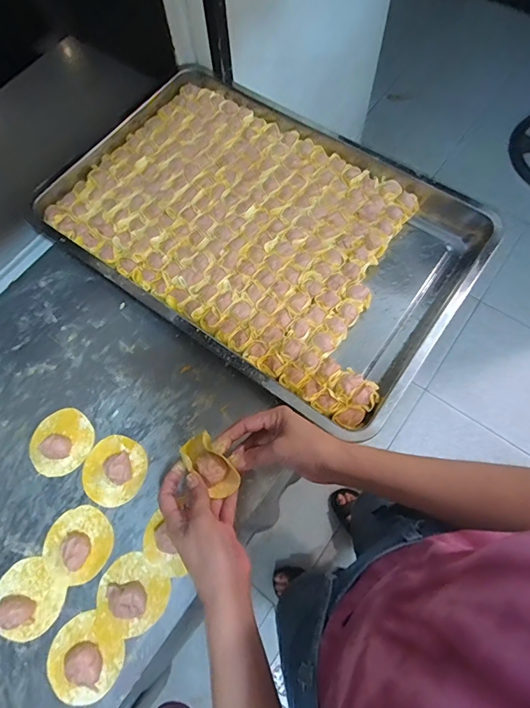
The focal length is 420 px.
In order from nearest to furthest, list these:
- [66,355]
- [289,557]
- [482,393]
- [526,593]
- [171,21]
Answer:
[526,593]
[66,355]
[171,21]
[289,557]
[482,393]

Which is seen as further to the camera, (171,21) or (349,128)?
(349,128)

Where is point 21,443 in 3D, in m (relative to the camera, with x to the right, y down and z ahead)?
(-0.311, 0.115, 0.533)

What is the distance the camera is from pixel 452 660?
7.55 inches

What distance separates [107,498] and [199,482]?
0.161 m

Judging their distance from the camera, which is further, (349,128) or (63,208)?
(349,128)

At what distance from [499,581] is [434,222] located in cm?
52.4

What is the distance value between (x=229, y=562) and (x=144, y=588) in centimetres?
16.4

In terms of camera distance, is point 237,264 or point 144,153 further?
point 144,153

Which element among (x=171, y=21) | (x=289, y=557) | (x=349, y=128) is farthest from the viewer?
(x=349, y=128)

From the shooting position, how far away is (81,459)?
0.527 metres

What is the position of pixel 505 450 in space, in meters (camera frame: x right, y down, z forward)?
(0.735, 0.295, 1.272)

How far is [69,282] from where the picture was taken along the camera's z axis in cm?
61.5

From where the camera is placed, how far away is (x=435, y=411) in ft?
4.381

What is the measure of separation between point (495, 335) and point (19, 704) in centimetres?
144.5

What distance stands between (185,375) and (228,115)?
0.433 meters

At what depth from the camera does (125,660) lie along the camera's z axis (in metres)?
0.444

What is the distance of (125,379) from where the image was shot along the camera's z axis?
56.0 centimetres

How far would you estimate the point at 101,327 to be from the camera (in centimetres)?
58.9

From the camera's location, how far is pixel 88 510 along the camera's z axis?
19.77 inches

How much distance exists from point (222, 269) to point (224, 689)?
45.6 centimetres

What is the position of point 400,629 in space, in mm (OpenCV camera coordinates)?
(78, 159, 241)

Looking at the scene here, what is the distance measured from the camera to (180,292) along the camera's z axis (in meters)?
0.567
